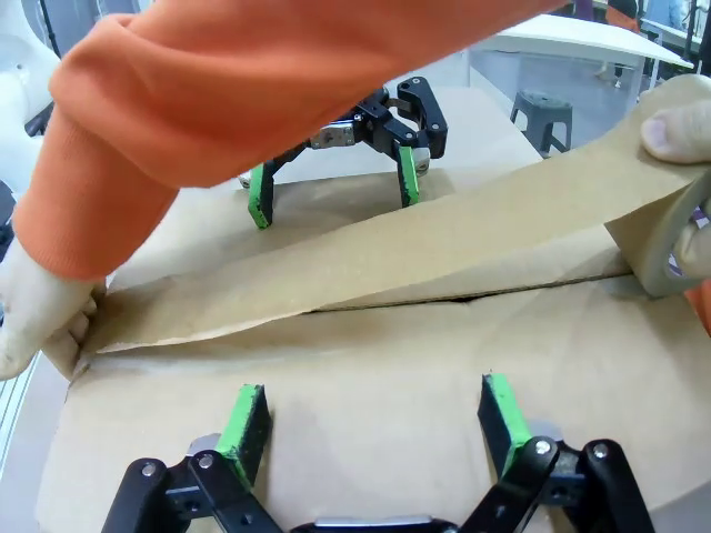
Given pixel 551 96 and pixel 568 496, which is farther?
pixel 551 96

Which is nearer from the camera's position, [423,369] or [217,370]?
[423,369]

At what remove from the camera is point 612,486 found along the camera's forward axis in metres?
0.071

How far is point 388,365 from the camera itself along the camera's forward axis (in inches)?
6.22

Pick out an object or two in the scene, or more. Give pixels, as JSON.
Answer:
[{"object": "tape roll", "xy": [667, 240]}]

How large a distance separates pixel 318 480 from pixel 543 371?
0.096m

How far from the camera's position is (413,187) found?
0.791 feet

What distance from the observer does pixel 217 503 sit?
83 mm

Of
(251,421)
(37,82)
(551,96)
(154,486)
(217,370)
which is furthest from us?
(551,96)

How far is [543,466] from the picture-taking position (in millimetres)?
82

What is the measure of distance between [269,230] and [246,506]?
215mm

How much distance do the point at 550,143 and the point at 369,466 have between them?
226.7 centimetres

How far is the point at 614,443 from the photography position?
8.4 cm

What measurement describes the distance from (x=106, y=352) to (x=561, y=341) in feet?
0.774

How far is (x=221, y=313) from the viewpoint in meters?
0.196

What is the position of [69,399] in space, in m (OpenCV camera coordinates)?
(-0.162, 0.070, 0.178)

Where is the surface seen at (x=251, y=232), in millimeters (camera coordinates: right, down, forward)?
(-74, -30, 277)

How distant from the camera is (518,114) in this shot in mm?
2005
